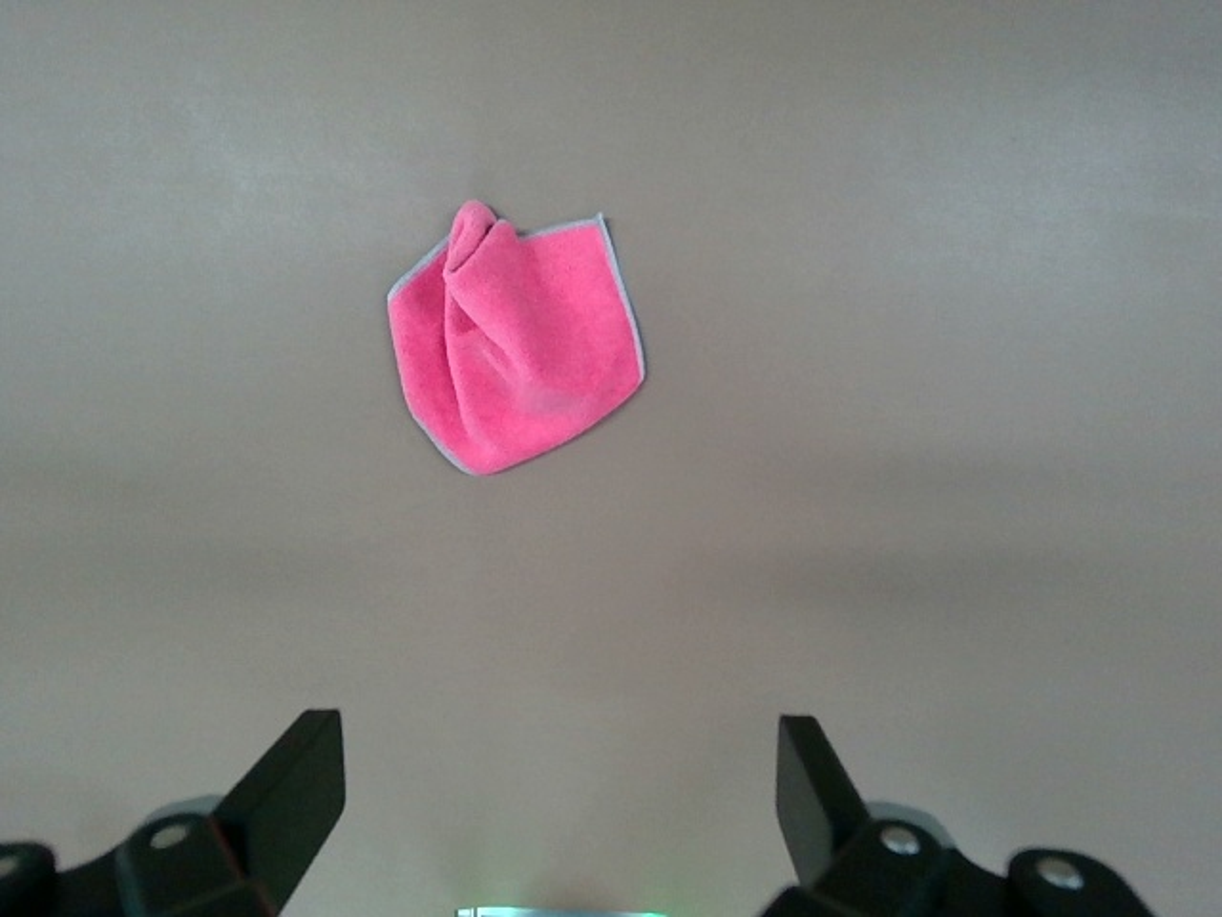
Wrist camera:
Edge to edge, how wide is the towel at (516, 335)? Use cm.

Around 17.6 cm

